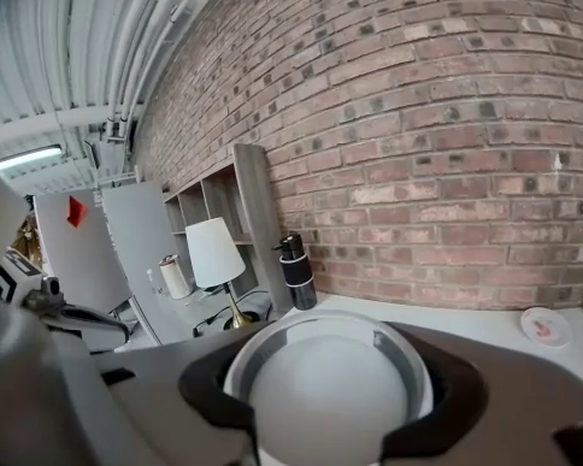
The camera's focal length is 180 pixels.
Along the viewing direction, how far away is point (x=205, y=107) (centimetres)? 85.2
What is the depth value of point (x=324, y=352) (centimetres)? 9.1
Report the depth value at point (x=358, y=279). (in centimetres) 55.8
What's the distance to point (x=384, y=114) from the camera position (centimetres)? 36.8
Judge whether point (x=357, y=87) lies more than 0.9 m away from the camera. no
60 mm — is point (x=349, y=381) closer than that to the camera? no
